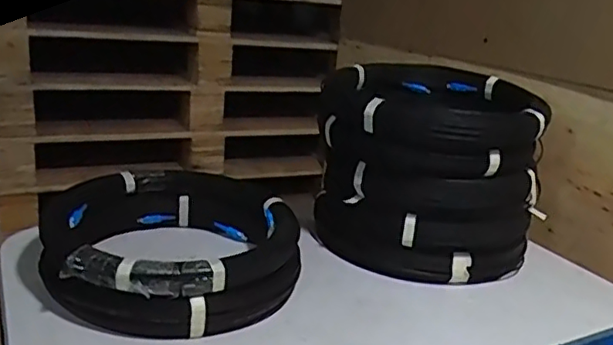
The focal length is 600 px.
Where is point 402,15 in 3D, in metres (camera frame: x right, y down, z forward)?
(0.228, -0.370, 1.409)

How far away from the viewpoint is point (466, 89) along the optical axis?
0.92 meters

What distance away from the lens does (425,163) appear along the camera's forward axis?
72.9 cm

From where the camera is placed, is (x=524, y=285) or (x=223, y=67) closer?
(x=524, y=285)

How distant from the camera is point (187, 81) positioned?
4.798 feet

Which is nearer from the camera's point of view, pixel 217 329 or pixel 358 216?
pixel 217 329

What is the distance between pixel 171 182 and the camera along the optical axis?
832mm

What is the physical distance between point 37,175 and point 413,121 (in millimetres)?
1006

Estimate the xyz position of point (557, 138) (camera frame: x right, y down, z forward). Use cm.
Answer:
(42.0, -5.8, 99.7)

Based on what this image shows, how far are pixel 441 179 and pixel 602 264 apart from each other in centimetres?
39.8

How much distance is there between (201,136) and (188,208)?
2.216 ft

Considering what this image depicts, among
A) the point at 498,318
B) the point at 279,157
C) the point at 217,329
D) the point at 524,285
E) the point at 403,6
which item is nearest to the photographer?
the point at 217,329

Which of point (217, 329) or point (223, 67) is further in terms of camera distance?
point (223, 67)

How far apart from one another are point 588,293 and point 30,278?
0.70 meters

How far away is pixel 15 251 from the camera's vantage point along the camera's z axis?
73.6 centimetres

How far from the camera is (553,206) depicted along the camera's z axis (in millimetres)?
1015

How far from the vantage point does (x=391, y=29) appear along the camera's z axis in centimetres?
144.9

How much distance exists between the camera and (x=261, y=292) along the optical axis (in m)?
0.65

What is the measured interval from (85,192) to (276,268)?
0.27 m

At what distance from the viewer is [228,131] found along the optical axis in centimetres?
153.2

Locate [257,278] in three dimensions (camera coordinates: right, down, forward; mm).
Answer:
(-52, 114, 637)

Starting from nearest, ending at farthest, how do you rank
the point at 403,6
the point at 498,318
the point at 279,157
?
the point at 498,318 → the point at 403,6 → the point at 279,157

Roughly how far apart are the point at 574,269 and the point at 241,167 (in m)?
0.98
